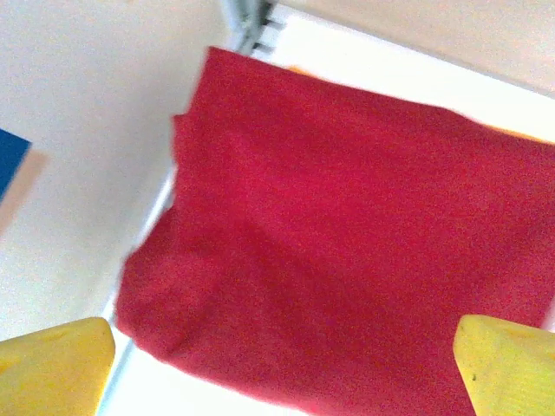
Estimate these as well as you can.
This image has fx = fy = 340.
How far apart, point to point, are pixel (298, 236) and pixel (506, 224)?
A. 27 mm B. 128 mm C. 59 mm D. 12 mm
B.
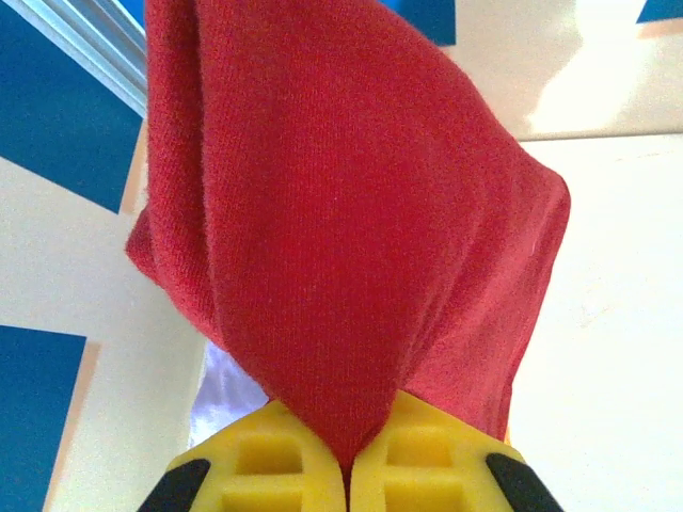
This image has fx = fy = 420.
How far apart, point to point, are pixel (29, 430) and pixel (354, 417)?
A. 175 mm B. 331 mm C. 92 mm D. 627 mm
B.
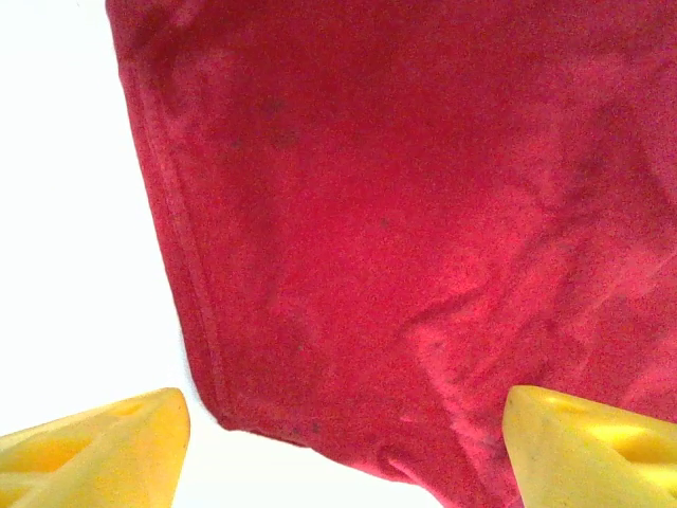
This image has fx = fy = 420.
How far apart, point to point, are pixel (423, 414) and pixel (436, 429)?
13 mm
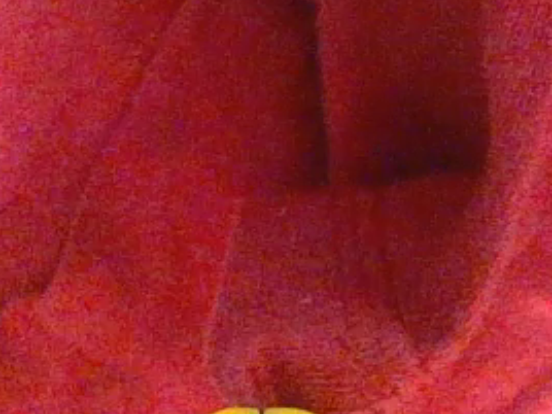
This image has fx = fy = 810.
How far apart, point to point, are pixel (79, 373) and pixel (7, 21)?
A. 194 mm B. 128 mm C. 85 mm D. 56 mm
C.
